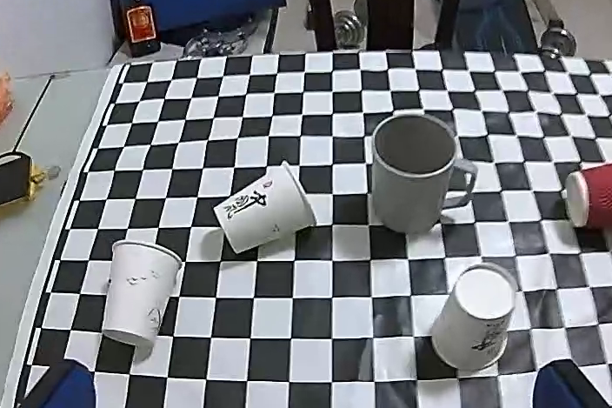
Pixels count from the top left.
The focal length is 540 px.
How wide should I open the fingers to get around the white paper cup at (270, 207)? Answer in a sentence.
To fit around the white paper cup at (270, 207), the fingers should spread 2.3 inches.
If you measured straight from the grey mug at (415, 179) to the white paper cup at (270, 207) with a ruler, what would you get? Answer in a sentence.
A straight line from the grey mug at (415, 179) to the white paper cup at (270, 207) would be 5.6 inches long.
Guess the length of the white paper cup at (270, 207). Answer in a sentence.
The physical length of the white paper cup at (270, 207) comes to roughly 3.5 inches.
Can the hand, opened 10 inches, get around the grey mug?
yes
